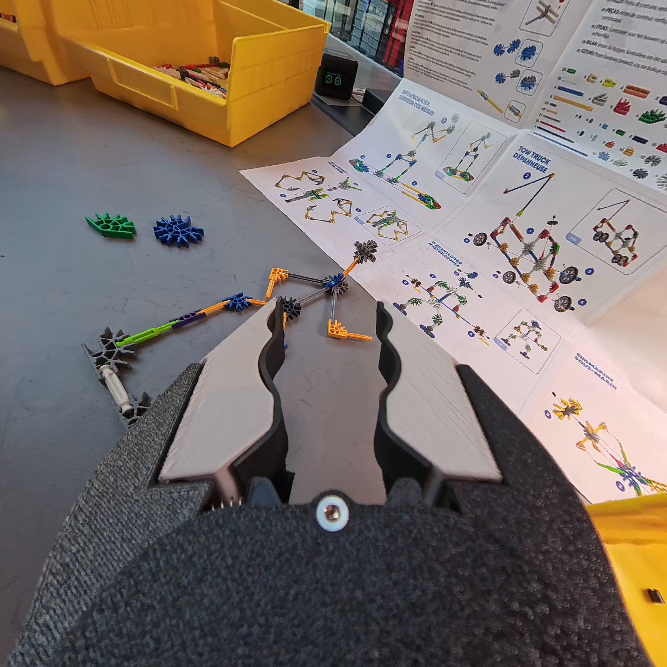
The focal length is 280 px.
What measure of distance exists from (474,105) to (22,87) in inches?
20.33

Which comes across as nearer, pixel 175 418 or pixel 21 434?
pixel 175 418

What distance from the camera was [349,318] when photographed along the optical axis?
23.7 cm

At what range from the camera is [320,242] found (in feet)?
0.933

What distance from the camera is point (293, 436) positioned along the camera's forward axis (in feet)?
0.559

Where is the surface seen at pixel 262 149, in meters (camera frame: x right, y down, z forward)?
(-0.092, -0.239, 0.369)

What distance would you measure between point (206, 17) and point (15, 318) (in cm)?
57.6

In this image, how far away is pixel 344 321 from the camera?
232mm

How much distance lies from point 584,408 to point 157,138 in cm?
51.0

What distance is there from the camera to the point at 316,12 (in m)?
4.331

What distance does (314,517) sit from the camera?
5.1 centimetres

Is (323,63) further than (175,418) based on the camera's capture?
Yes

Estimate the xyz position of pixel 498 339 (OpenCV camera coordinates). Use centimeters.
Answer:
(15.4, 0.6, 26.3)

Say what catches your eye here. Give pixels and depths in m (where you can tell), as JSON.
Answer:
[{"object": "black round connector", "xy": [289, 306]}, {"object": "blue connector", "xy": [178, 231], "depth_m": 0.238}, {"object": "grey table", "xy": [86, 159], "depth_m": 0.273}, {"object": "instruction sheet", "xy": [506, 251], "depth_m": 0.327}, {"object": "green connector", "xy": [112, 226], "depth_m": 0.224}]

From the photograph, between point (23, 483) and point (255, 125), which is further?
point (255, 125)

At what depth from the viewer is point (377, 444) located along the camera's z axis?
0.254 feet

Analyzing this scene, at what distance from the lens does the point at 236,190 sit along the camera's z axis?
0.302 meters

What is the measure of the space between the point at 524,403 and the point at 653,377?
0.500ft
